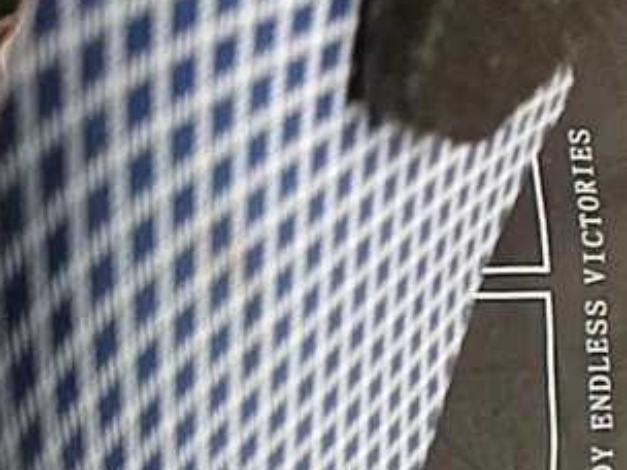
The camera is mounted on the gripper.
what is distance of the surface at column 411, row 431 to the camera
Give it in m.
0.069
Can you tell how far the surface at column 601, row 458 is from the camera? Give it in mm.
194
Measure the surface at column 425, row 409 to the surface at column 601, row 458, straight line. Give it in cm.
15.3
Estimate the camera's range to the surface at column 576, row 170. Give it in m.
0.218
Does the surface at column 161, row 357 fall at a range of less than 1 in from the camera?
no
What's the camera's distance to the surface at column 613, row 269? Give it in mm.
210
